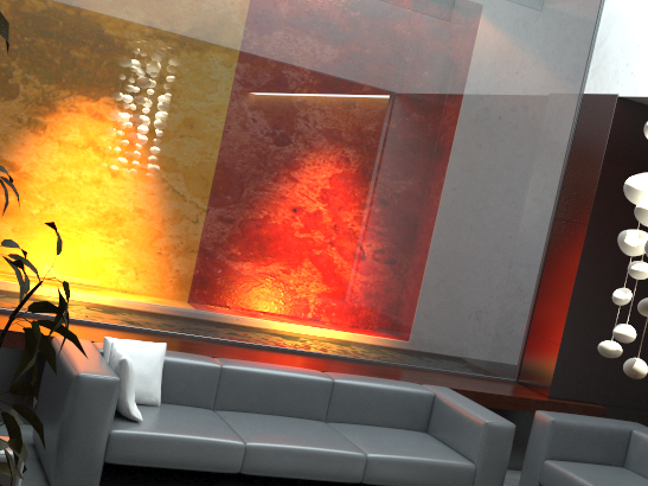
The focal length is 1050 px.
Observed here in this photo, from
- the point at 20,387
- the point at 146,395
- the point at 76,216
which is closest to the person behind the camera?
the point at 20,387

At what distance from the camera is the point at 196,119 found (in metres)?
7.29

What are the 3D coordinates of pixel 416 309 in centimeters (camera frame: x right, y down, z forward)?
(72, 52, 812)

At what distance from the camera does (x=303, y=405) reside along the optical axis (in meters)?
6.67

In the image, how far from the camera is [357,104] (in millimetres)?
7707

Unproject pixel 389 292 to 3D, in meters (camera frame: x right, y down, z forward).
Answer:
(0.50, 0.38, 8.01)

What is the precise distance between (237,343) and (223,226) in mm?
851

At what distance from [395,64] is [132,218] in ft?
7.32

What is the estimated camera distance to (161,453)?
565 centimetres

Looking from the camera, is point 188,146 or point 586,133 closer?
point 188,146

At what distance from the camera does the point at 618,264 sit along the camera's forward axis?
8189mm

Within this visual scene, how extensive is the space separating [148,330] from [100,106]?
1559 millimetres

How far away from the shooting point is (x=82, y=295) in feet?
23.5

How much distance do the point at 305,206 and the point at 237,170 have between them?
22.7 inches

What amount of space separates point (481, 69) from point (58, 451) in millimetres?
4358

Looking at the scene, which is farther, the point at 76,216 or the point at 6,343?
the point at 76,216

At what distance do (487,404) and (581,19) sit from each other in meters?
3.15

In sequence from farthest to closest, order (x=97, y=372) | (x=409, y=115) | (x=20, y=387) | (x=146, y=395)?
(x=409, y=115) > (x=146, y=395) > (x=97, y=372) > (x=20, y=387)

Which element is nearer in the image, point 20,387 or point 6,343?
point 20,387

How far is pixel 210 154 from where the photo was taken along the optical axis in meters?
7.36

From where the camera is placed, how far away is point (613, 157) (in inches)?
316

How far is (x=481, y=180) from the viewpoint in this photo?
26.8 ft

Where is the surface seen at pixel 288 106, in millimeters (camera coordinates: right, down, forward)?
(-250, -972, 7515)
